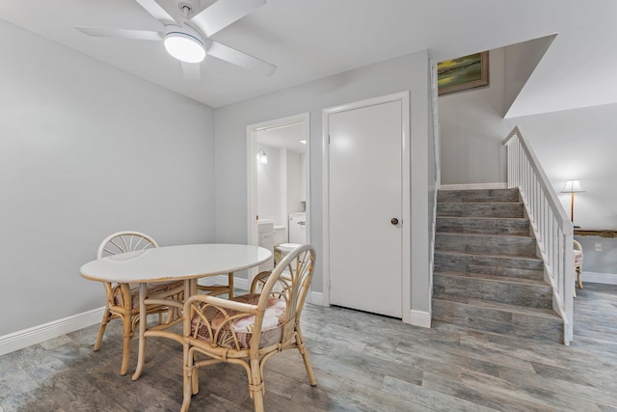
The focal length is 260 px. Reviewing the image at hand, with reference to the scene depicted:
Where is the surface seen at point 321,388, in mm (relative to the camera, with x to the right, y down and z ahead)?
(74, 1037, 1468)

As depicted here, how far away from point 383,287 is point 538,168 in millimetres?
1901

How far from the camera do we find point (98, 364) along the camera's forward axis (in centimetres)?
170

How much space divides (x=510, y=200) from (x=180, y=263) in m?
3.85

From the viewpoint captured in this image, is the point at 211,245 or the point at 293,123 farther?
the point at 293,123

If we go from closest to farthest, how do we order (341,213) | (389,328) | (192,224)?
1. (389,328)
2. (341,213)
3. (192,224)

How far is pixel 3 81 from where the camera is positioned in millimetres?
1840

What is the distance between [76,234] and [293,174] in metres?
3.97

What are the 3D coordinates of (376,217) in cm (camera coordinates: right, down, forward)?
(64, 11, 243)

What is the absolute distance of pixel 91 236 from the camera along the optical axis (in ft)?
7.52

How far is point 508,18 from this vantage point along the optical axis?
1833mm

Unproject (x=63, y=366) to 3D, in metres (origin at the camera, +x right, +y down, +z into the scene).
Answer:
(-1.60, 1.04, 1.68)

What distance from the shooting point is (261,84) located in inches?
111

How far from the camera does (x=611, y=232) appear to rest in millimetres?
3154

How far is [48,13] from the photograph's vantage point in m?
1.77

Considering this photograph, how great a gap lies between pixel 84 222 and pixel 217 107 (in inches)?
79.7

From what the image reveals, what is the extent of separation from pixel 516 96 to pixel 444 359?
3401 mm

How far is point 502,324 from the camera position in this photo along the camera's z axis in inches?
83.0

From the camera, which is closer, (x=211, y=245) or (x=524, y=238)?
(x=211, y=245)

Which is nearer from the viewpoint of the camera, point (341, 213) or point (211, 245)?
point (211, 245)

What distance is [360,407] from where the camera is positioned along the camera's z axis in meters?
1.33

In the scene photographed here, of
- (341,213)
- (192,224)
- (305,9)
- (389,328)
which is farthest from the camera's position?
(192,224)

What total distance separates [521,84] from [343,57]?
2.36 meters
